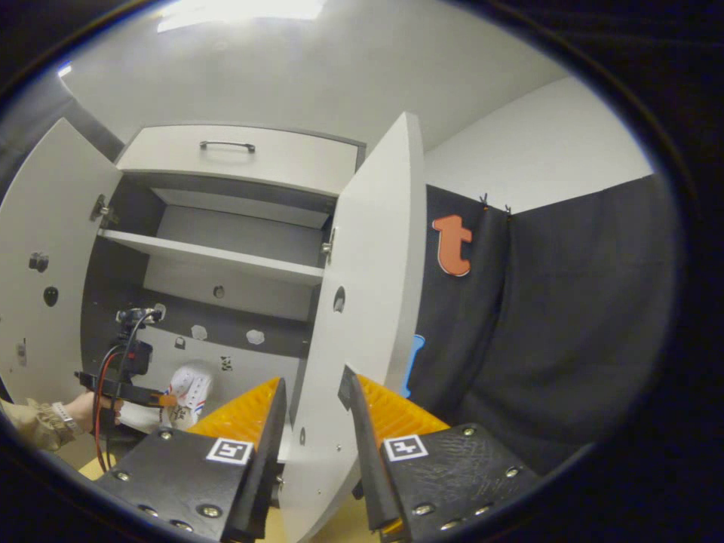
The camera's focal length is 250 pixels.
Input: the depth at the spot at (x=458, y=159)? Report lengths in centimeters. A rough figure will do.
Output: Approx. 157 centimetres.
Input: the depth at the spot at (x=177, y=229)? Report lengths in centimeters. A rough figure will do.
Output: Approx. 53 centimetres.
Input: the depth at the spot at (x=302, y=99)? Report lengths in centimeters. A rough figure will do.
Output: Approx. 135 centimetres.
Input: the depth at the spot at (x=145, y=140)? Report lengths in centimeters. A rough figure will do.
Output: Approx. 28 centimetres.
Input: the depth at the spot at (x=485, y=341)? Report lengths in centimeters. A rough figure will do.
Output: Approx. 84 centimetres.
